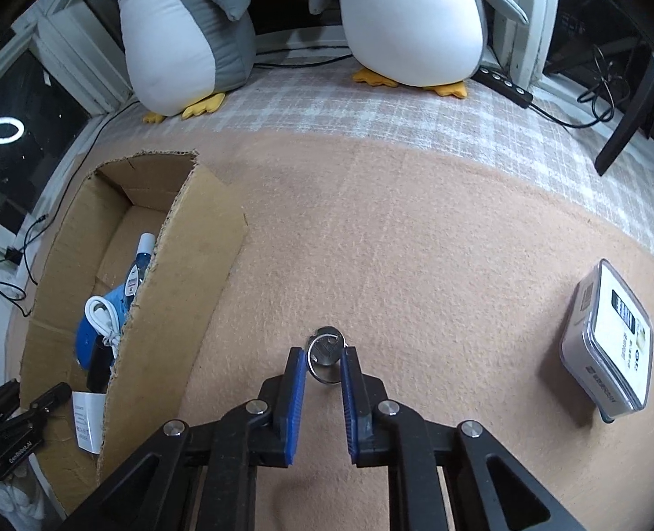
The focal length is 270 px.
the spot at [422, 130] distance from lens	0.18 m
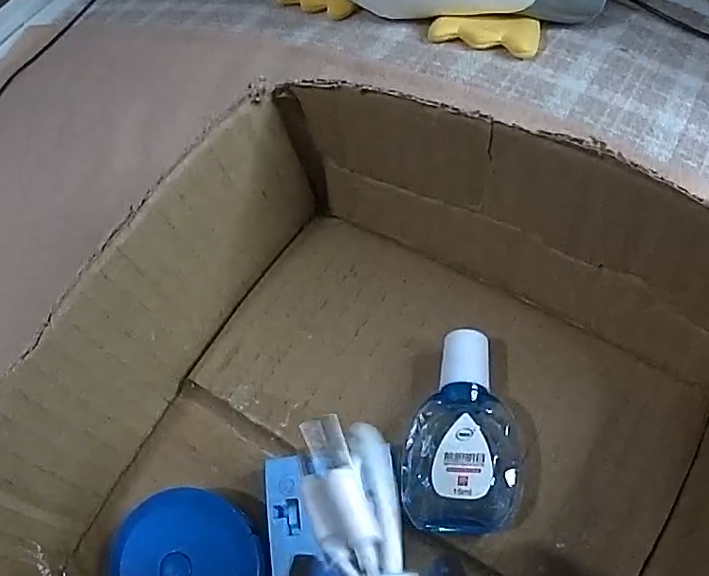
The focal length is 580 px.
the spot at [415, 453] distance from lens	0.14 m
